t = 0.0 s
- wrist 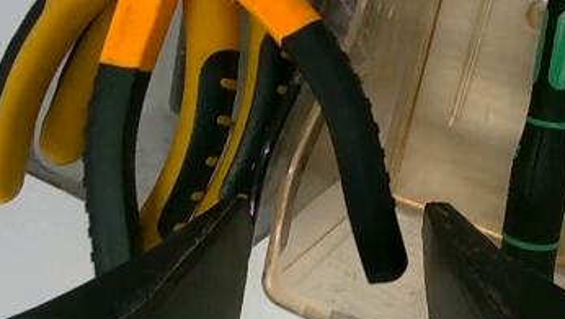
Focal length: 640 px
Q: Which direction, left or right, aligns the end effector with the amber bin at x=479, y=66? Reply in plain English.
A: Should be right.
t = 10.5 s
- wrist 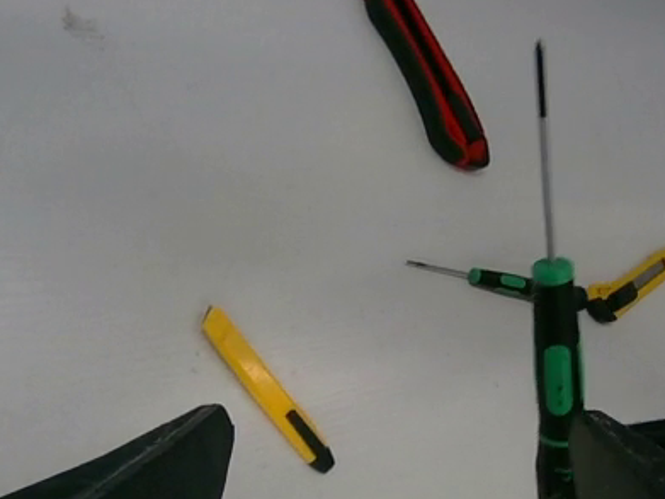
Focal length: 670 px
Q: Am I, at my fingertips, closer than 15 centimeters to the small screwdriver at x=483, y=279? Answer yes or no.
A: no
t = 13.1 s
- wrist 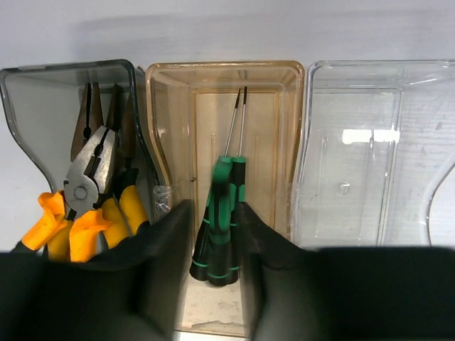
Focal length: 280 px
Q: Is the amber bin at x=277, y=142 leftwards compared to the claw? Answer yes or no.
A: no
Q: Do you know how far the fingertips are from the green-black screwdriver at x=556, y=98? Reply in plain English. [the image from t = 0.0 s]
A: The gap is 6.8 centimeters.
